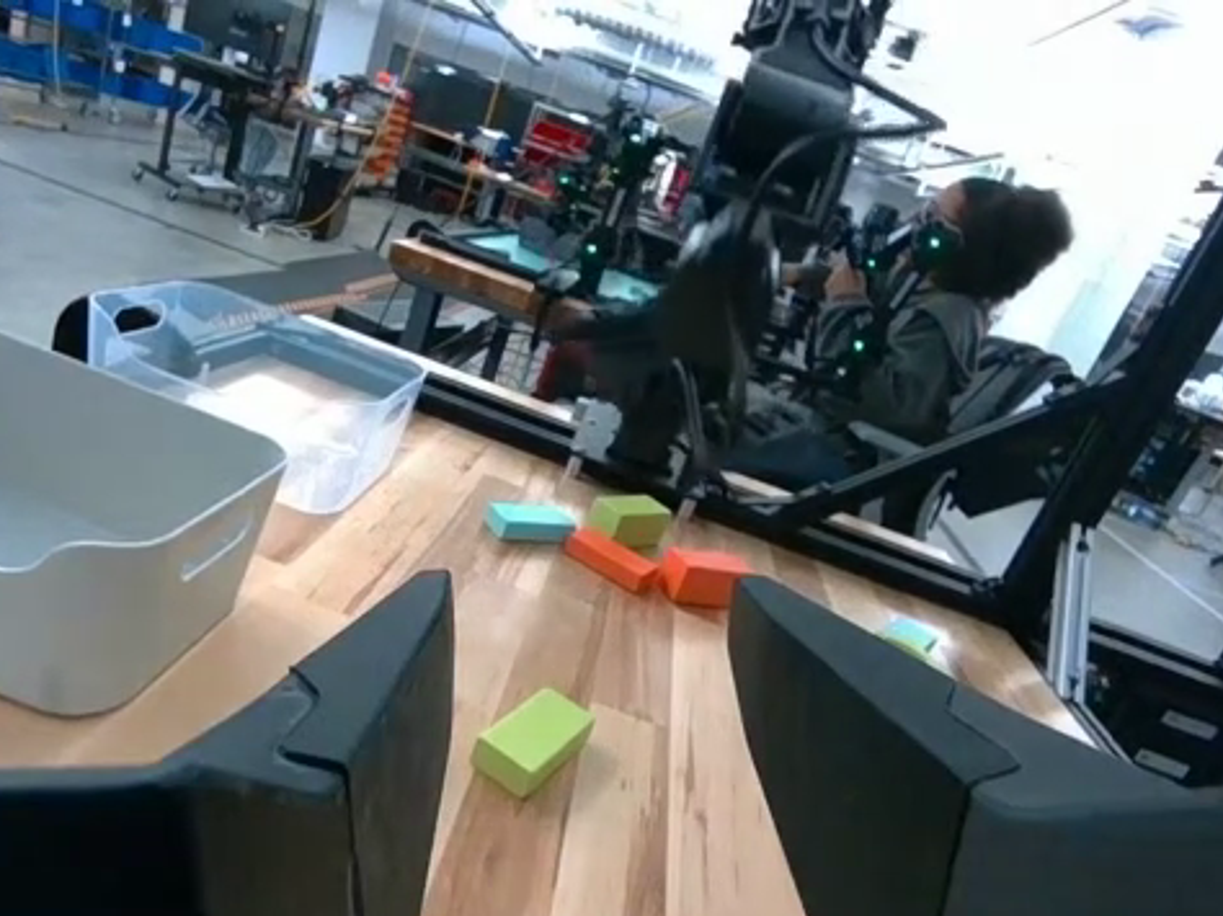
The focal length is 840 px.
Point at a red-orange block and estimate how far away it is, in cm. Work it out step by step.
Pixel: (594, 550)
Opposite edges: (570, 537), (652, 582)
Size in pixels = √((652 − 570)² + (582 − 537)²) = 94 px
Actual size ≈ 6.5 cm
Depth = focal length × actual size ÷ size in pixels = 840 × 6.5 ÷ 94 = 58.1 cm
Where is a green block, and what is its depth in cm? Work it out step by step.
Pixel: (525, 746)
Opposite edges: (508, 714), (555, 765)
Size in pixels = √((555 − 508)² + (765 − 714)²) = 69 px
Actual size ≈ 3.0 cm
Depth = focal length × actual size ÷ size in pixels = 840 × 3.0 ÷ 69 = 36.5 cm
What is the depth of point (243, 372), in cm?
72.1
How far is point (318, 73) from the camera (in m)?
4.23
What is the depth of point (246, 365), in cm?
73.6
